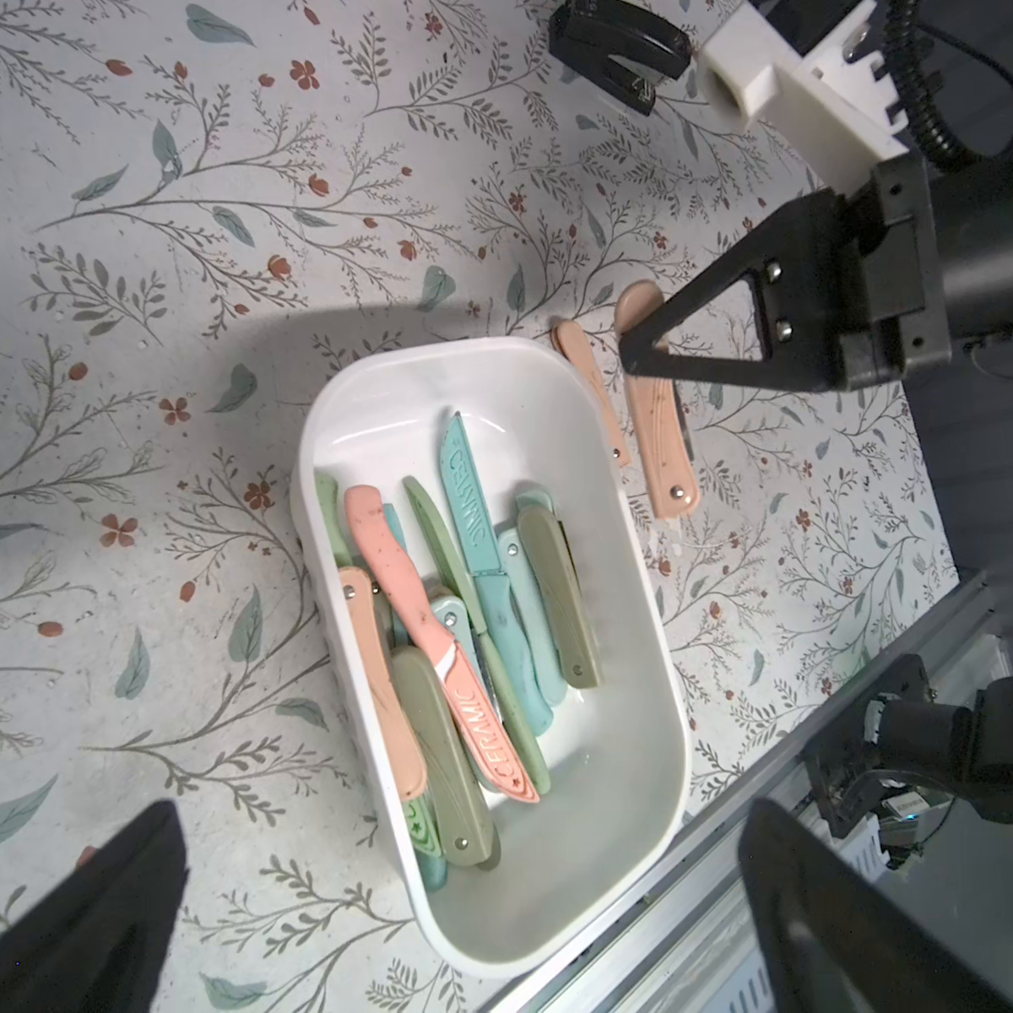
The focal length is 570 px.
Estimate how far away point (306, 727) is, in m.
0.263
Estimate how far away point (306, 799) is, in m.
0.258
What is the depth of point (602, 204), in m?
0.418
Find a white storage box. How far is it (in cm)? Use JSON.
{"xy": [581, 842], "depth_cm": 29.3}
